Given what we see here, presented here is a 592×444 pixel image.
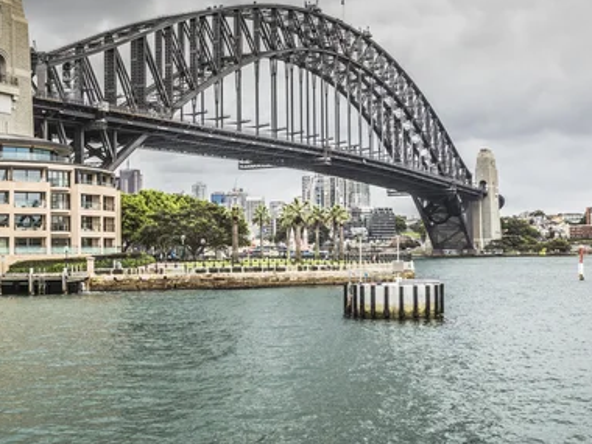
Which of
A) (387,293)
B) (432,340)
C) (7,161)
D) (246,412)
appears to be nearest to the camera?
(246,412)

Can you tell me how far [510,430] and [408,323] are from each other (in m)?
27.2

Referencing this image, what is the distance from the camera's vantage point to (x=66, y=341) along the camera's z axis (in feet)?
127

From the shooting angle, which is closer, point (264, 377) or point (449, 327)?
point (264, 377)

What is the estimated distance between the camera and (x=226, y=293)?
7199 cm

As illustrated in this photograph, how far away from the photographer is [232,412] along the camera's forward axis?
24699mm

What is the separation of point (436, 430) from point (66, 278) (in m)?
53.9

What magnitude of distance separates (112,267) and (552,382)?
57674 mm

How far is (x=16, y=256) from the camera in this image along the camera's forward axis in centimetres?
7389

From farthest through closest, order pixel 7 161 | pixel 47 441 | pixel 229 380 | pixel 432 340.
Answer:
1. pixel 7 161
2. pixel 432 340
3. pixel 229 380
4. pixel 47 441

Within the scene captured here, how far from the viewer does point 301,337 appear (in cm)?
4218

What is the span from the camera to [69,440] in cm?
2108

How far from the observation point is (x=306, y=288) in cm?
7839

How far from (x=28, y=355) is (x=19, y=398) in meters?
8.68

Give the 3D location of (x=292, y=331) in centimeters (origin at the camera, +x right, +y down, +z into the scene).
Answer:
(-25, 690, 4473)

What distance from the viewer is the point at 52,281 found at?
230 feet

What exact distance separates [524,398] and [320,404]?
820 cm

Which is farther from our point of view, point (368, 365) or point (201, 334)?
point (201, 334)

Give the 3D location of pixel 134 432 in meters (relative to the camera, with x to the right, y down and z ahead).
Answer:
(-5.05, 6.59, 22.00)

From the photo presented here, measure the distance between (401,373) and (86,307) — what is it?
32586 millimetres

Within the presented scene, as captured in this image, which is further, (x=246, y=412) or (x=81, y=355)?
(x=81, y=355)

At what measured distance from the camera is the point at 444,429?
23166 millimetres

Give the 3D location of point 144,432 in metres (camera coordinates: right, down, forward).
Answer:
(-4.76, 6.60, 22.02)
